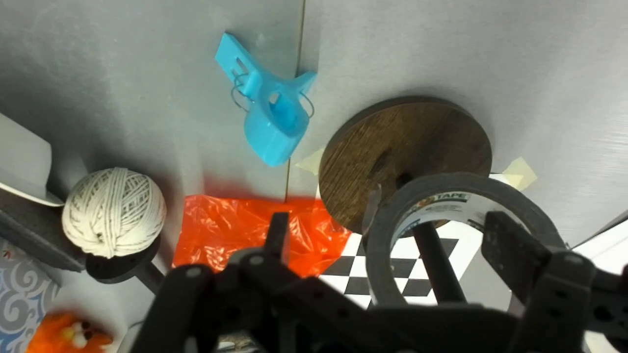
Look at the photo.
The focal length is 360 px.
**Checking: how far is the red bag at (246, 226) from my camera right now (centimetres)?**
37

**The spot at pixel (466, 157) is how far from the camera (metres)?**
0.35

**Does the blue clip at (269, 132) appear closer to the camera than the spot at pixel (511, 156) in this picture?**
Yes.

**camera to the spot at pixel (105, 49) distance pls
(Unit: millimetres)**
269

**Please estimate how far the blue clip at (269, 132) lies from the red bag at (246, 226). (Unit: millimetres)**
191

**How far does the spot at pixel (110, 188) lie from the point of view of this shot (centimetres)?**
29

